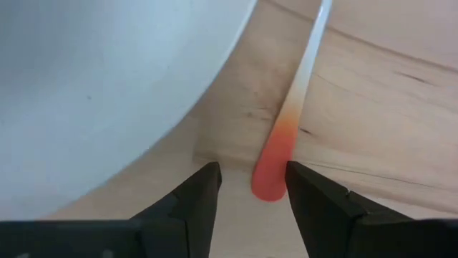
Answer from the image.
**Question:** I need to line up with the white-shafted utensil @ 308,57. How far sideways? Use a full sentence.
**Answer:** Centering the tool tip on the white-shafted utensil @ 308,57 calls for a sideways translation of 26 millimetres to the right.

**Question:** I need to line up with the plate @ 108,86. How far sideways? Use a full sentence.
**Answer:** Centering the tool tip on the plate @ 108,86 calls for a sideways translation of 60 millimetres to the left.

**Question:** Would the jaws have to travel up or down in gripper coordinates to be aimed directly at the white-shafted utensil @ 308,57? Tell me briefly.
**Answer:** Go up.

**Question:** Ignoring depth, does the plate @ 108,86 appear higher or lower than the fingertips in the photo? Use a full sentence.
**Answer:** The plate @ 108,86 is higher in the photo.

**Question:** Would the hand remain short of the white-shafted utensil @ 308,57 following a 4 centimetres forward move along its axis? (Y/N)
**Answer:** N

